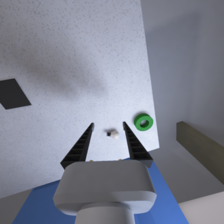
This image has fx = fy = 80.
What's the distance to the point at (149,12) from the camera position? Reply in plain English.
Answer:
Looks like 70.3 cm.
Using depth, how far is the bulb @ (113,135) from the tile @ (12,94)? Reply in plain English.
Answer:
About 30.0 cm apart.
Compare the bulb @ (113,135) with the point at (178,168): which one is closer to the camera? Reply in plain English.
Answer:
I'd say the bulb @ (113,135).
